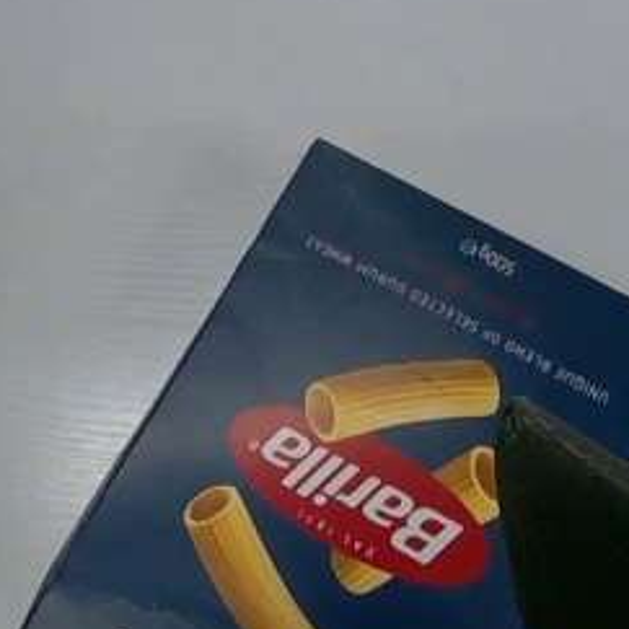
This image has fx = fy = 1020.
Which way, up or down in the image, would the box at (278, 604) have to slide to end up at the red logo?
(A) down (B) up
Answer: B
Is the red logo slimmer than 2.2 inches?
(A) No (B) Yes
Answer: B
